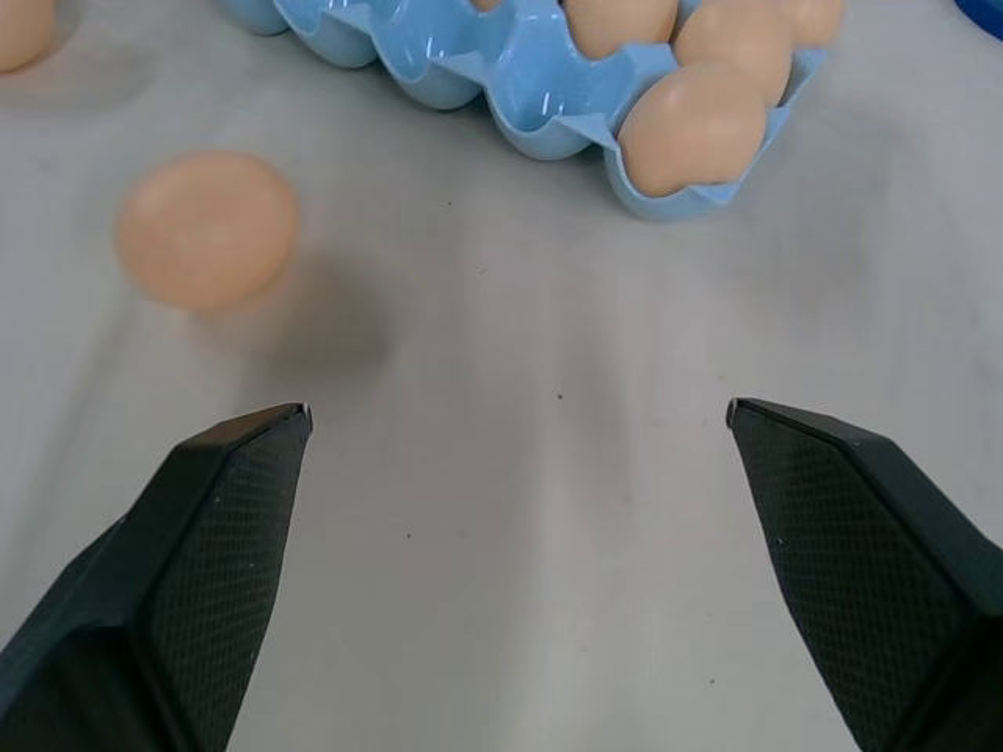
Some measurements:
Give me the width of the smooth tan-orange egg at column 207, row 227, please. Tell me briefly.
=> Roughly 4.9 cm.
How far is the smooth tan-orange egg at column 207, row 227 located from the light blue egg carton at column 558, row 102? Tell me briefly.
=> roughly 13.3 cm
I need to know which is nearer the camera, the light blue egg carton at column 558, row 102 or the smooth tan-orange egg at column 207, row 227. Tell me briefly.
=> The smooth tan-orange egg, it seems.
